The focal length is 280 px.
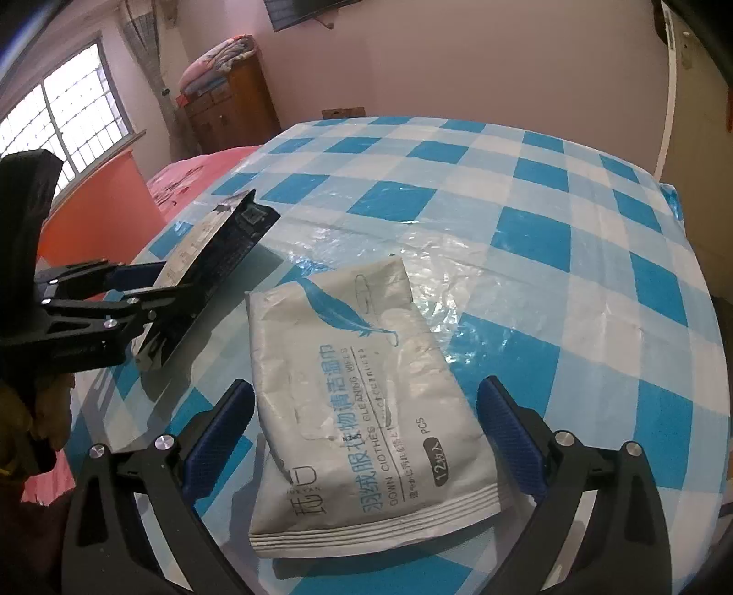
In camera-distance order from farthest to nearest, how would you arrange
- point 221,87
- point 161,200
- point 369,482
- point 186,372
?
point 221,87 > point 161,200 > point 186,372 > point 369,482

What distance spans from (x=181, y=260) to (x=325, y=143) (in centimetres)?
27.0

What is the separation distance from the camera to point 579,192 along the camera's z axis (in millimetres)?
196

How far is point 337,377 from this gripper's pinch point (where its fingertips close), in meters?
0.030

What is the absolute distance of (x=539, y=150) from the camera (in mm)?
256

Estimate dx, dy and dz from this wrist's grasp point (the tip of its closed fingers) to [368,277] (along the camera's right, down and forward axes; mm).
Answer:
(-1, -49, 11)

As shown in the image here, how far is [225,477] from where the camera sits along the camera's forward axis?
4.13 inches

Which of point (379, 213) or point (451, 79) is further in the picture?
point (451, 79)

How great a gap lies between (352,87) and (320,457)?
69.95 inches

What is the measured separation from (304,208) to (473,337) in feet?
0.588

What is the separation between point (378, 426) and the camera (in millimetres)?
89

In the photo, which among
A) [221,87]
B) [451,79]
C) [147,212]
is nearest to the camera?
[147,212]

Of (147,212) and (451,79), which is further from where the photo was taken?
(451,79)

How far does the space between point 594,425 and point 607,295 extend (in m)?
0.084

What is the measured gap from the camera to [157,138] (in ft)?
5.851

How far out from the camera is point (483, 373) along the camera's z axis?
4.73 inches

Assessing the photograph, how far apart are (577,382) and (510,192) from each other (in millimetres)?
165

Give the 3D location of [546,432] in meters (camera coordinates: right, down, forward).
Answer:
(0.055, 0.040, 0.067)

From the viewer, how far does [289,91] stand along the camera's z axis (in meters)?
1.494

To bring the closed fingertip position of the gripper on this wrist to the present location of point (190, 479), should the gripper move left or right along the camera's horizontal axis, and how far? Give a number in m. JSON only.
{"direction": "left", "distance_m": 0.049}

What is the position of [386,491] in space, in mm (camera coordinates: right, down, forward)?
(6, 60, 75)

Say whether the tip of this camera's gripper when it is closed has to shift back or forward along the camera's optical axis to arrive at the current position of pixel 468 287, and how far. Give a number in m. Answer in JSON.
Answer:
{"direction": "forward", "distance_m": 0.023}

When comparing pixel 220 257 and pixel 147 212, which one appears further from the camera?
pixel 147 212

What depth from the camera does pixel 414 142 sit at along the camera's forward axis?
0.968 ft

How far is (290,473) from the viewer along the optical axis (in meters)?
0.074

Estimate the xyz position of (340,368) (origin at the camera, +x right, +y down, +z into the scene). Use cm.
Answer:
(-1.1, 2.5, 10.6)

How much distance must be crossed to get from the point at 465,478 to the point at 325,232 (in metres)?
0.181
